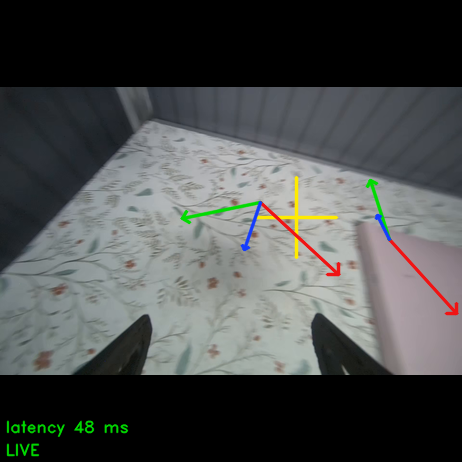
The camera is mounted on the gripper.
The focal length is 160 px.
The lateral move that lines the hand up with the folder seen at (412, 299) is 28.8 centimetres to the right.
